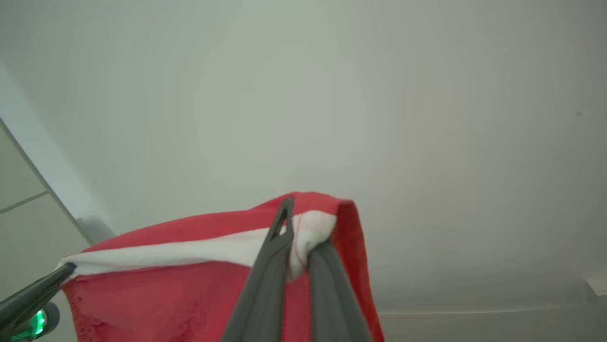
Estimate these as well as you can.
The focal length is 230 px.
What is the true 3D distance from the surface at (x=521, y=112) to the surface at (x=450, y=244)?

0.25 m

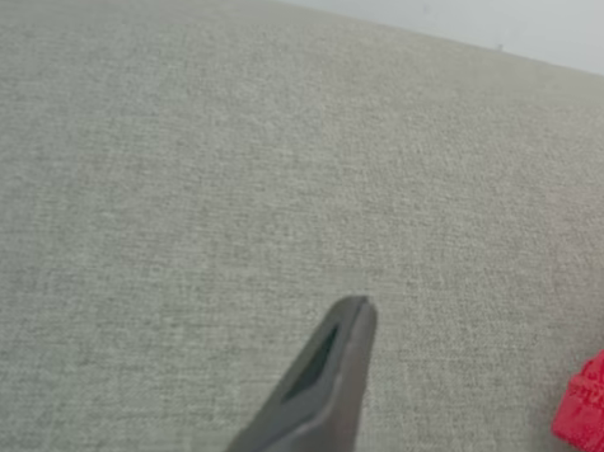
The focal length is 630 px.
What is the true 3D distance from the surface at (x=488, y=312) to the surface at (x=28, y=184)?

0.14 m

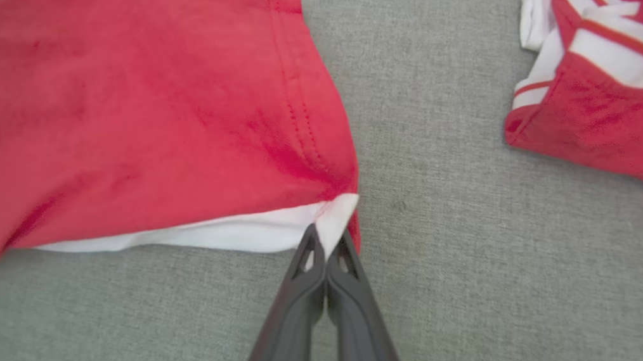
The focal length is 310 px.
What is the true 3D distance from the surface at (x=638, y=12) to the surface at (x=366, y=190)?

0.15 m

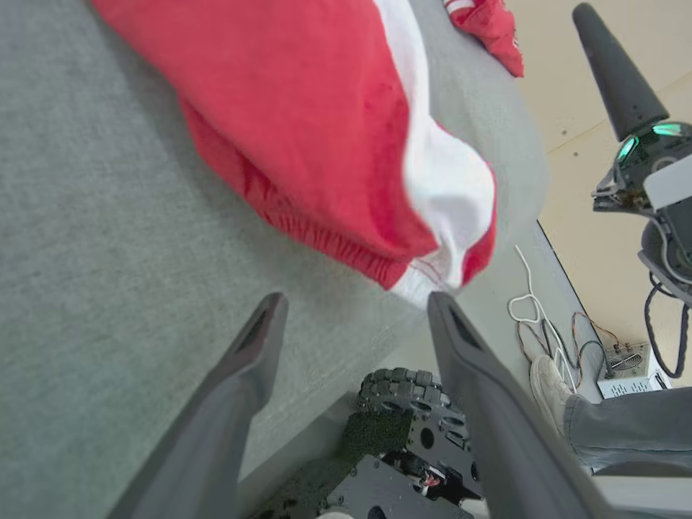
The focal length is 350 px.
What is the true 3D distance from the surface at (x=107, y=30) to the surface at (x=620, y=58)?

0.23 m

